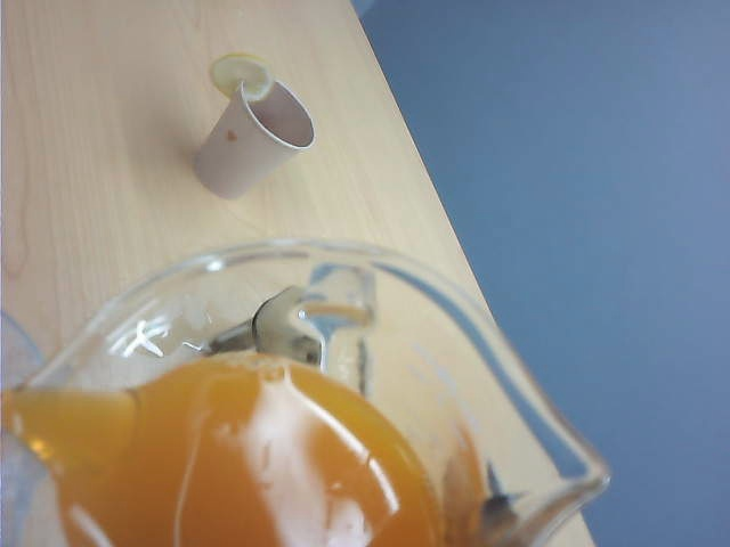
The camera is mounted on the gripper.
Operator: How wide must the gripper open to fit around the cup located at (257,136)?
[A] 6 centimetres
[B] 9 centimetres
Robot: A
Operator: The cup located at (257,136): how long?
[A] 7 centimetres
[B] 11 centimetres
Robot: B
